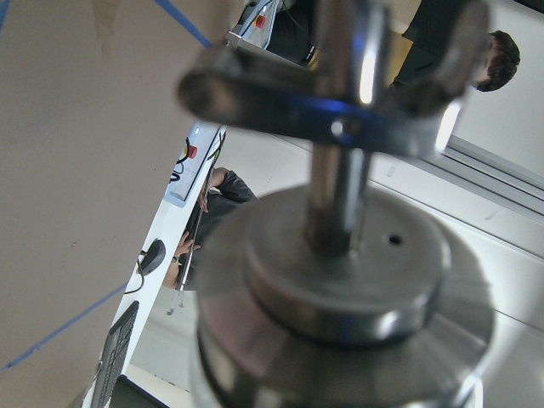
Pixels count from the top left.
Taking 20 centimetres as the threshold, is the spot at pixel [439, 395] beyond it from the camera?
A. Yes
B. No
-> B. No
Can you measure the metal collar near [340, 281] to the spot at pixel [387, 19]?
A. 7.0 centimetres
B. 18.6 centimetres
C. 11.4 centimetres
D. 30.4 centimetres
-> A. 7.0 centimetres
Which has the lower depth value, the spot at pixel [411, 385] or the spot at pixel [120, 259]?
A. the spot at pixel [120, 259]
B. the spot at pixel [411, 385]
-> B. the spot at pixel [411, 385]
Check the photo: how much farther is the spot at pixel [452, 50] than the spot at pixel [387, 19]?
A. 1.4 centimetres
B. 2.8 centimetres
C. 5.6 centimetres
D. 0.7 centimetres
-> C. 5.6 centimetres
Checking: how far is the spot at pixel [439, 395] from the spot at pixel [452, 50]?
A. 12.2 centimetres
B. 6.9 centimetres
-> A. 12.2 centimetres
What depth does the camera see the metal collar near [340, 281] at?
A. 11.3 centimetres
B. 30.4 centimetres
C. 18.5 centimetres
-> A. 11.3 centimetres
